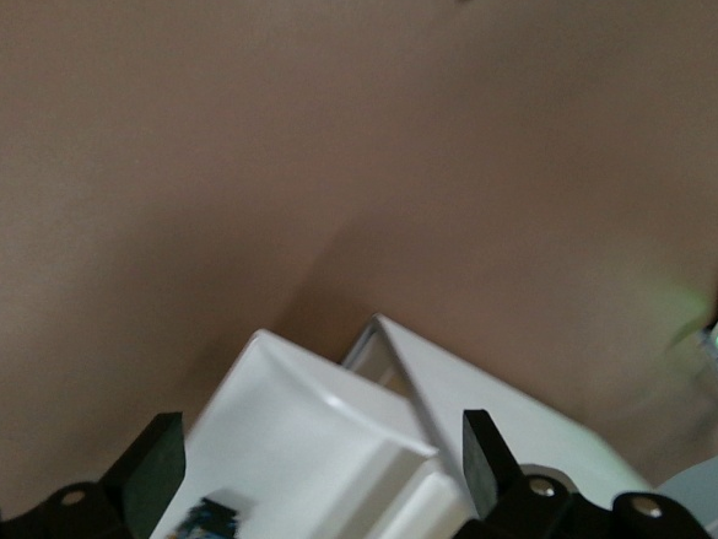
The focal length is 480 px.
- Compute the x-y correction (end-effector frame, no approach) needed to point the gripper at the drawer at (314, 421). Give it in millimeters. Reply in plain English.
- 18mm to the left and 94mm down to line up with the drawer at (314, 421).
- In gripper-forward terms, how far away is the drawer at (314, 421) from the tips in millimeters? Reply in plain English.
- 183mm in the pointing direction.
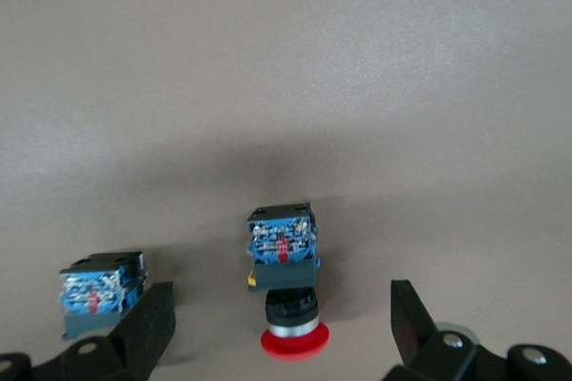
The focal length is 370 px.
- In gripper-forward terms, how far away is the tiny red-capped push button at (285, 281) from the tips in millimeters? Reply in plain English.
- 32mm in the pointing direction.
